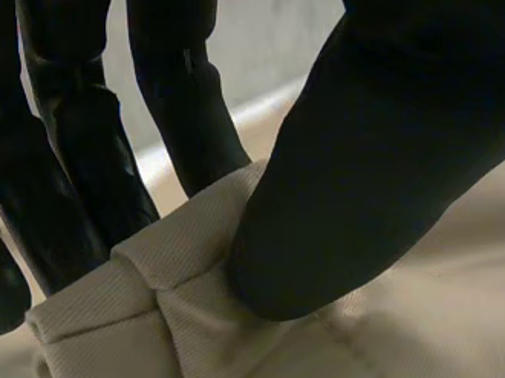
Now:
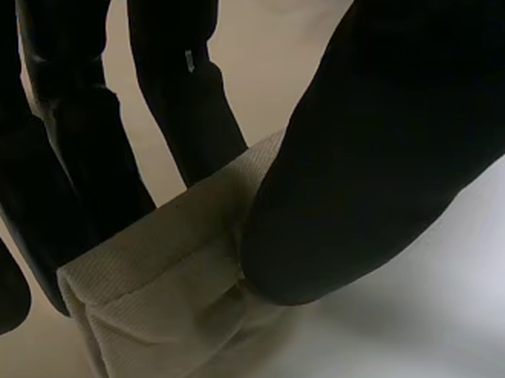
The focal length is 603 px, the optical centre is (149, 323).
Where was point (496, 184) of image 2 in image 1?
out of view
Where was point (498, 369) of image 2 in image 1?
out of view
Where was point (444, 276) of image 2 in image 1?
out of view
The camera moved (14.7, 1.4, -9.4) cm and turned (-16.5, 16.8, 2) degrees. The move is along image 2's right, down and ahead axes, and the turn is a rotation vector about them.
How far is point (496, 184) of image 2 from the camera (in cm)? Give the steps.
In image 1: out of view, so can't triangulate
Depth: about 32.7 cm
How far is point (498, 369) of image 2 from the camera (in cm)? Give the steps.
In image 1: out of view, so can't triangulate
Depth: about 26.5 cm
